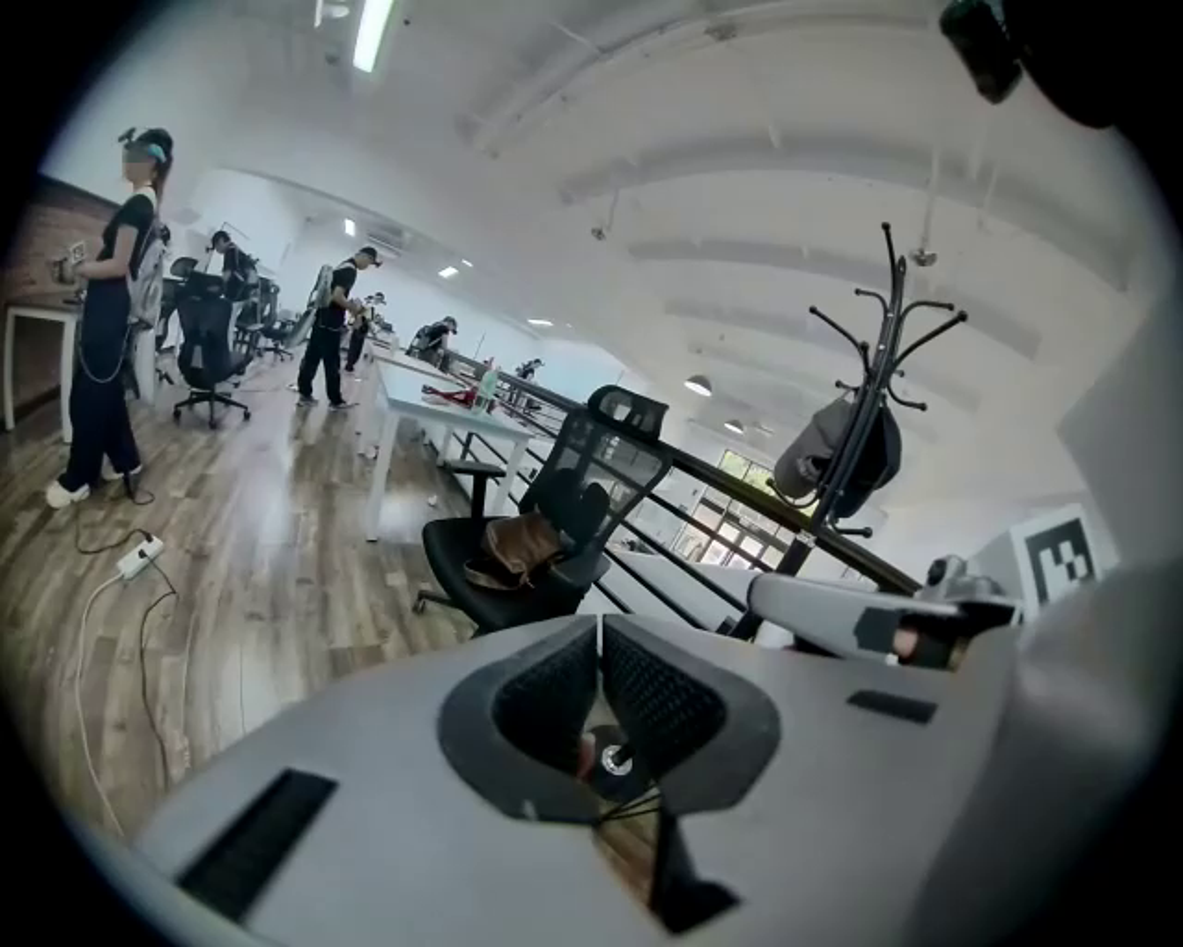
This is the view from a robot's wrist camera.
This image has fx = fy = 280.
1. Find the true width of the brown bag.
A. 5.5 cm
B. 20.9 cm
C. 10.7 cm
B.
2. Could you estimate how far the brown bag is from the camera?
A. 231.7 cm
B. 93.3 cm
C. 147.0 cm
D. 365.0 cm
B.
